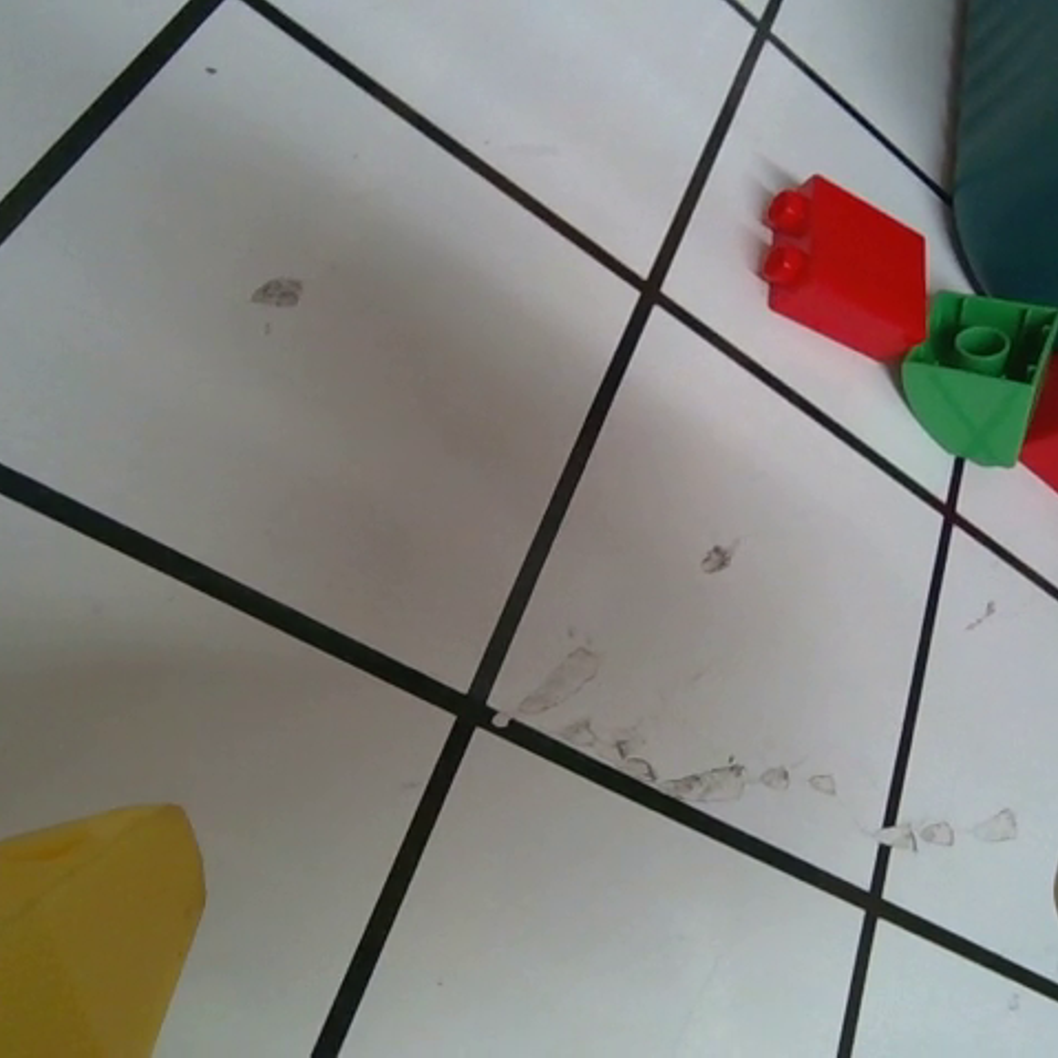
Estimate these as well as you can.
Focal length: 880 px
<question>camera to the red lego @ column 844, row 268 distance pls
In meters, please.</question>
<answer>0.206 m</answer>
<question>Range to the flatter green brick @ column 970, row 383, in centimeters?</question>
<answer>21.3 cm</answer>
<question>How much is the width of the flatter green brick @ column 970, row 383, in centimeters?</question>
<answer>3.2 cm</answer>
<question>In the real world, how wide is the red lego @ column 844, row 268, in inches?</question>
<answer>1.6 in</answer>
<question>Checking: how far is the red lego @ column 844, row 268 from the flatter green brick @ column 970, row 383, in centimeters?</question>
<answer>4.2 cm</answer>
